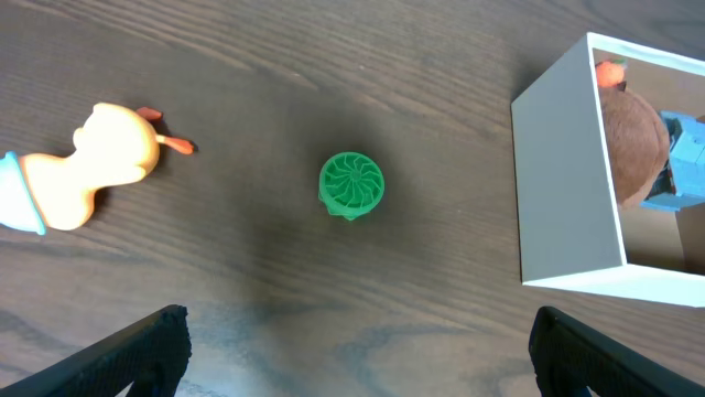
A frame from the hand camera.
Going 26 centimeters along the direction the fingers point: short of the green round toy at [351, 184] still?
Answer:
no
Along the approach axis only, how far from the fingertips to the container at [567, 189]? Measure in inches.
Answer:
roughly 6.9 inches
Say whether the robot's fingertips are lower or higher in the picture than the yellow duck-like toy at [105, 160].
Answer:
lower
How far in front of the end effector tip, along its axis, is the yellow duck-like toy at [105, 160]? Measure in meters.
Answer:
roughly 0.152 meters
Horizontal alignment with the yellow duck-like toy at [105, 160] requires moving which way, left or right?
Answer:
left
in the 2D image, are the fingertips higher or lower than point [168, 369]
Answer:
higher
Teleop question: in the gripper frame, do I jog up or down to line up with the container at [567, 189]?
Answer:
down
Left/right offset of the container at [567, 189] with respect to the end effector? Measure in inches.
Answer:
6.4 inches right
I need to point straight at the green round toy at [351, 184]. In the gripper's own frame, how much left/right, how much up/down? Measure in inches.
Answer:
0.1 inches left, then 1.6 inches down
